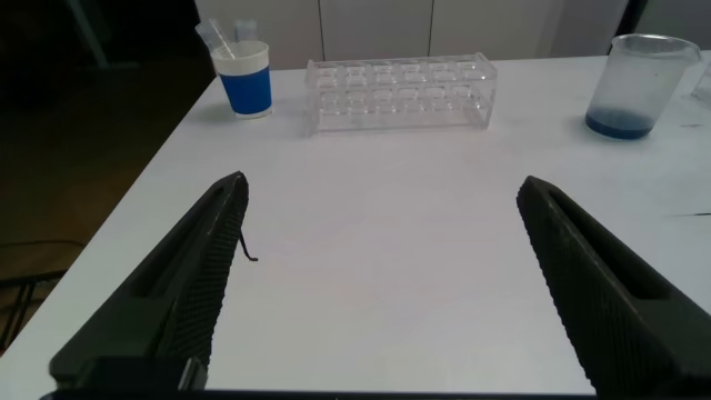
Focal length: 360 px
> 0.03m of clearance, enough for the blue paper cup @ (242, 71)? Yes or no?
No.
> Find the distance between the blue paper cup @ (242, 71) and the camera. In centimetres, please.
Looks like 47.6cm.
